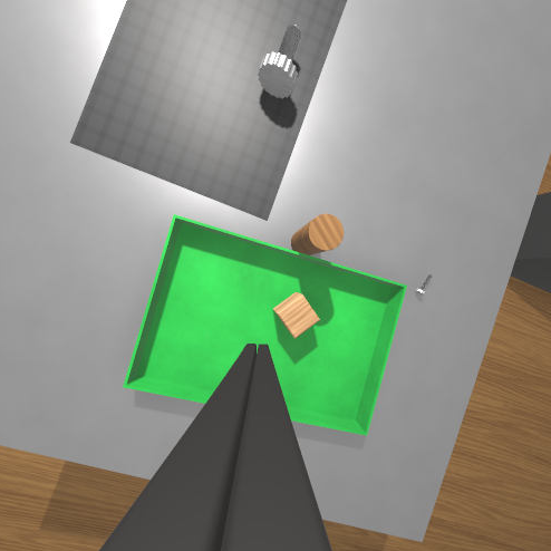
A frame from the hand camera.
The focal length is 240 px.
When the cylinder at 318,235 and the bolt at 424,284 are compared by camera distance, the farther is the bolt.
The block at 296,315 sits 28.7 cm from the camera.
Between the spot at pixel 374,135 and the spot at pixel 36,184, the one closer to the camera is the spot at pixel 36,184.
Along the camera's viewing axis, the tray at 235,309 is 31.5 cm out.
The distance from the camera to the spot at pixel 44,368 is 28.5 cm.
